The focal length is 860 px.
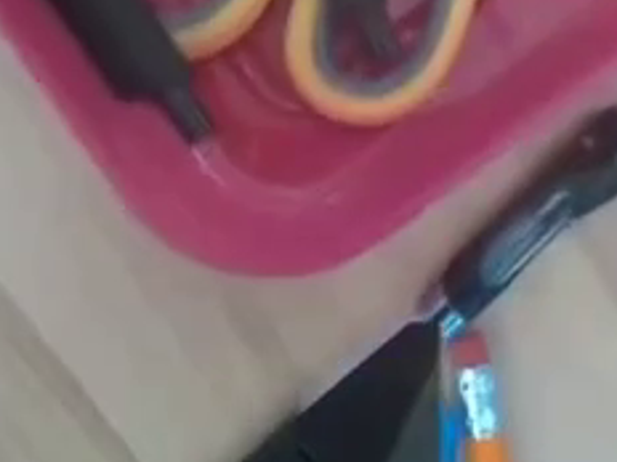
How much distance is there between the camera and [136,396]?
0.581 feet

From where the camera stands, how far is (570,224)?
17.0cm

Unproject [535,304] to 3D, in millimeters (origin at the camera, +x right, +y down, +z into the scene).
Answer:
(46, 15, 172)

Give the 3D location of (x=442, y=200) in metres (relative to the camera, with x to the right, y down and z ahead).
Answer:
(0.027, -0.006, 0.170)

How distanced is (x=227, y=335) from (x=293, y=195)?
0.031 metres

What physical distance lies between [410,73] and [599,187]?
0.044 meters

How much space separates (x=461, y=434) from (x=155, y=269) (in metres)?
0.069

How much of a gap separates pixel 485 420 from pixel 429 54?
7.3cm

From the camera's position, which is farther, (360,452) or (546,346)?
(546,346)

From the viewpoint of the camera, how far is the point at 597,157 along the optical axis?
165 mm

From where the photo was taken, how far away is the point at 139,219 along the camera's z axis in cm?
17.2

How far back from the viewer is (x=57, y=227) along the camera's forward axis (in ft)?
0.572

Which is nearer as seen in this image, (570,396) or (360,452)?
(360,452)

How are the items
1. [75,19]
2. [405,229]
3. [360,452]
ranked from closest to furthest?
1. [360,452]
2. [75,19]
3. [405,229]

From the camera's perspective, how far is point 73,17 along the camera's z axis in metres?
0.151

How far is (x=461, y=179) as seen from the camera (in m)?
0.168

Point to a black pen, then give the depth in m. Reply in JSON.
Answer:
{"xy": [533, 227], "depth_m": 0.166}

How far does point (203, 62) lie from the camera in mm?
165
